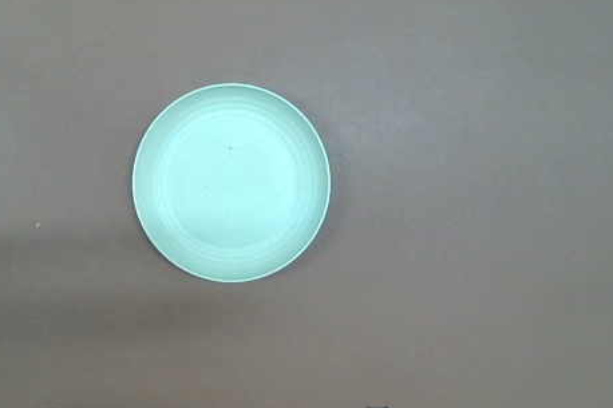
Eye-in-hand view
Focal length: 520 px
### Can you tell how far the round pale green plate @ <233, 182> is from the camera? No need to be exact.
Around 0.61 m.

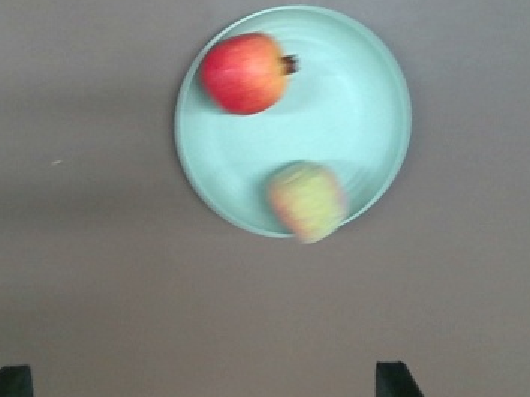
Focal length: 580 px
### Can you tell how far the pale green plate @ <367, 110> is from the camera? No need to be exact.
Around 0.58 m.

